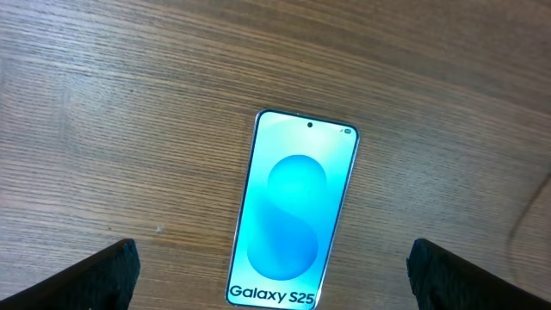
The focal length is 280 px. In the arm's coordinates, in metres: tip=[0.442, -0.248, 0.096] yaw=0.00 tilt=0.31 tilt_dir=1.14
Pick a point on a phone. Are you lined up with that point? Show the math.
Phone: at (305, 146)
Where the gripper would land: (255, 181)
Offset right in the picture ≈ 0.033 m
Offset up in the picture ≈ 0.023 m
Picture right, in the arm's axes = (cos(yaw), sin(yaw)) = (cos(0.00), sin(0.00)) = (1.000, 0.000)
Picture up, in the arm's axes = (-sin(yaw), cos(yaw)) = (0.000, 1.000)
Move = offset right × picture right + offset up × picture up = 0.033 × (1.000, 0.000) + 0.023 × (0.000, 1.000) = (0.033, 0.023) m
New position = tip + move = (0.442, -0.248) + (0.033, 0.023) = (0.475, -0.225) m
Length of the move = √(0.033² + 0.023²) = 0.040 m
Lined up (within 0.02 m)? 0.040 ≥ 0.02, so no
